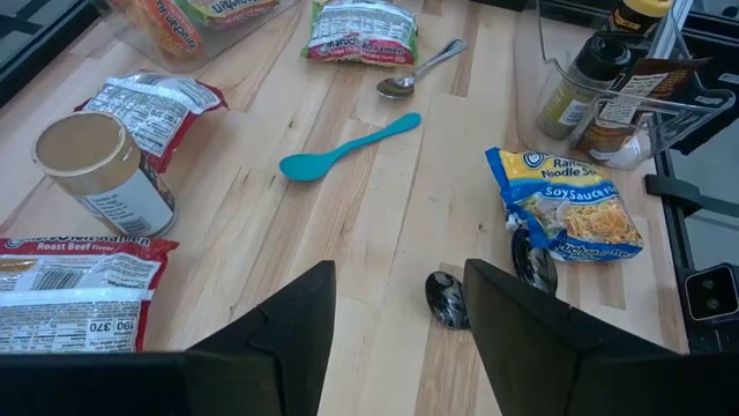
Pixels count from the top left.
Edge to edge, the brown paper cup spans 58 mm.
A string stretched from the red roast beef noodle packet at pixel column 69, row 288 to the brown paper cup at pixel column 103, row 173 would measure 92 mm.
